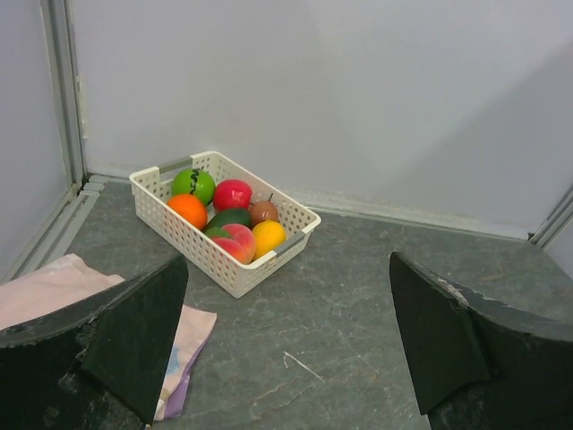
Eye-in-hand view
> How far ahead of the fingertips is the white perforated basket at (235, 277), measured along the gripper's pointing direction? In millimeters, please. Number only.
182
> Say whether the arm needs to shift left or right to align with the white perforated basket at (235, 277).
left
